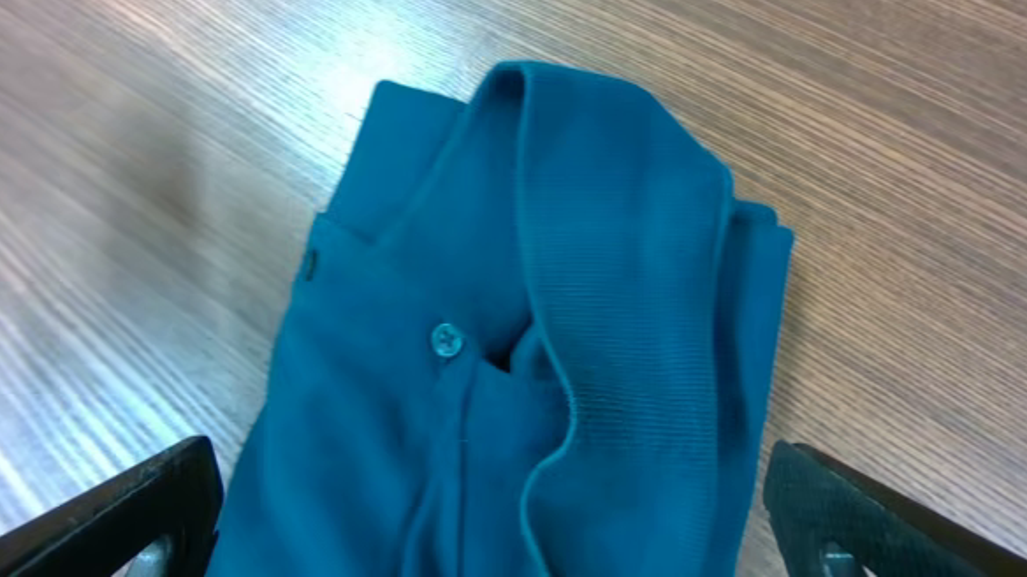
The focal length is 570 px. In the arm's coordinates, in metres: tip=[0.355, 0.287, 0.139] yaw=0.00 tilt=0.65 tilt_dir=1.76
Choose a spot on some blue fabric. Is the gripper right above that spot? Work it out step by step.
Blue fabric: pixel (535, 222)
Going straight down, the gripper lands at: (542, 428)
Offset right in the image ≈ 0.000 m
Offset up in the image ≈ 0.060 m
Image right, in the arm's axes = (cos(yaw), sin(yaw)) = (cos(0.00), sin(0.00)) = (1.000, 0.000)
Image up, in the arm's axes = (-sin(yaw), cos(yaw)) = (0.000, 1.000)
Move = offset right · image right + offset up · image up = 0.000 · (1.000, 0.000) + 0.060 · (0.000, 1.000) = (0.000, 0.060) m
Goal = tip + move = (0.355, 0.287) + (0.000, 0.060) = (0.355, 0.347) m
Length of the move = √(0.000² + 0.060²) = 0.060 m
Lined up (within 0.02 m)? 0.060 ≥ 0.02, so no
